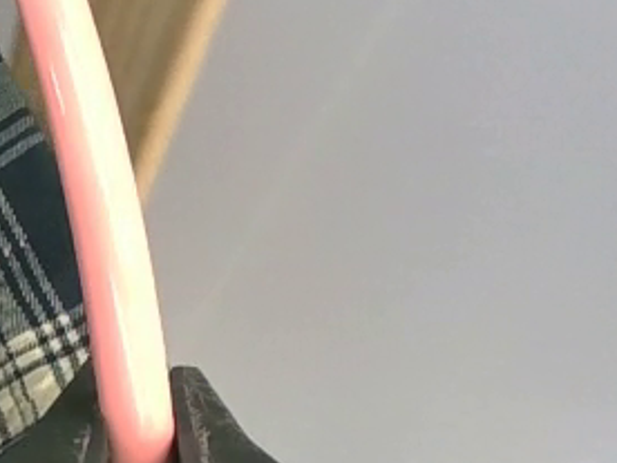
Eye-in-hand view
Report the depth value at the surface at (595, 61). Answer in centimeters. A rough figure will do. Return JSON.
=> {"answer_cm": 40}
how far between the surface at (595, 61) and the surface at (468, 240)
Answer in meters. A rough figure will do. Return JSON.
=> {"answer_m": 0.12}
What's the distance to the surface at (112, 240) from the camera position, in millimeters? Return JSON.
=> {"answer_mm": 108}
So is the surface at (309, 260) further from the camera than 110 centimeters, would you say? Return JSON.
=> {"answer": false}
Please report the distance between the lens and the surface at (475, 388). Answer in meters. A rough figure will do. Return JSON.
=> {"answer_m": 0.56}
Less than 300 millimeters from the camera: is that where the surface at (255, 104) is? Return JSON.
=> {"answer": false}
